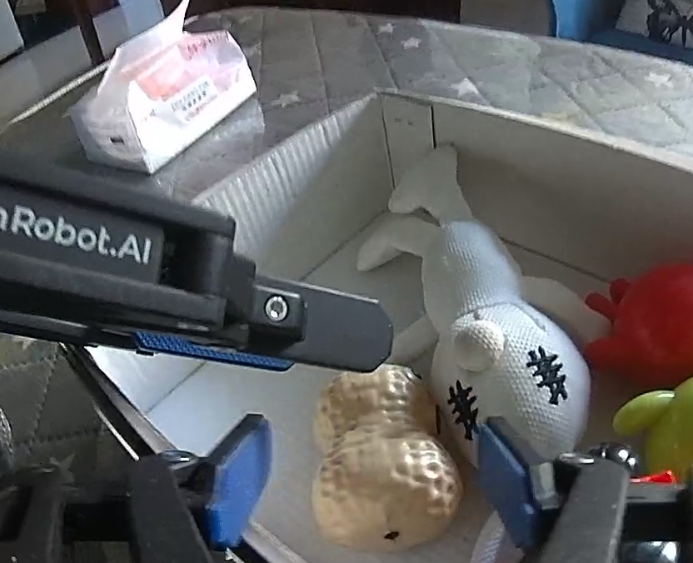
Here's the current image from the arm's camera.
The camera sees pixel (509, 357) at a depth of 18.3 centimetres.
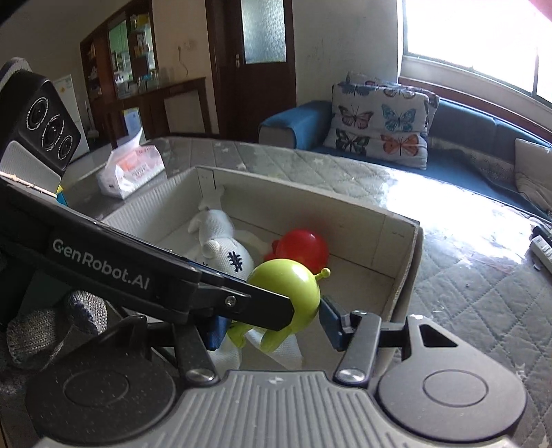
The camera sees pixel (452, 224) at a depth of 31.6 centimetres.
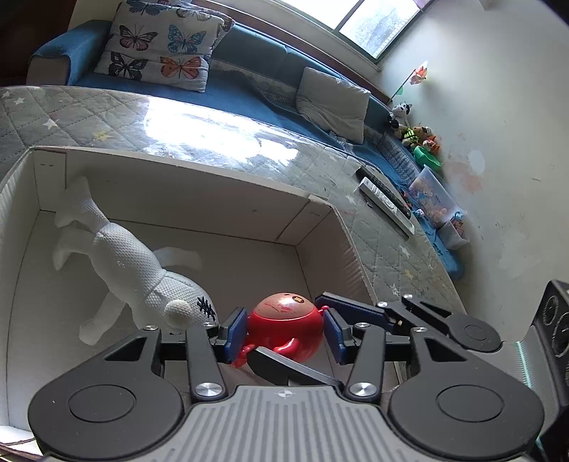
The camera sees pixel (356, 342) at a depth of 10.7 centimetres.
